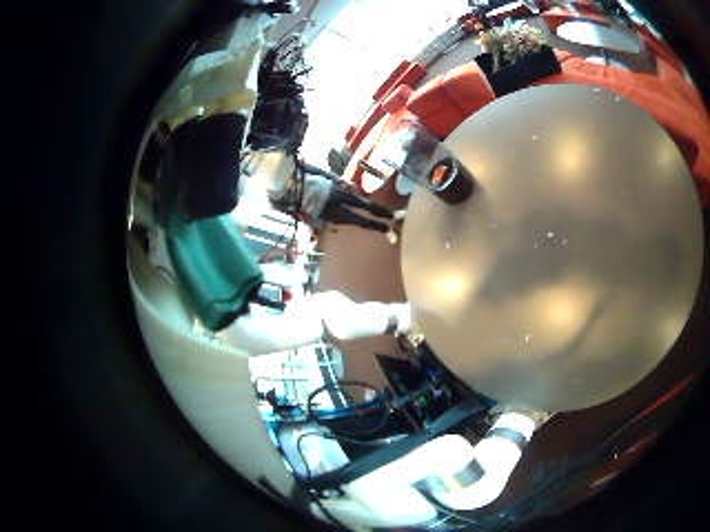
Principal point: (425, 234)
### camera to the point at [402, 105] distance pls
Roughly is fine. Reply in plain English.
201 centimetres from the camera.

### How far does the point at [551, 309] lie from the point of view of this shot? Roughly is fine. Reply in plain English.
It's roughly 25 centimetres from the lens.

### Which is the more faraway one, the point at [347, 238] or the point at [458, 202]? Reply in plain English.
The point at [347, 238] is further.

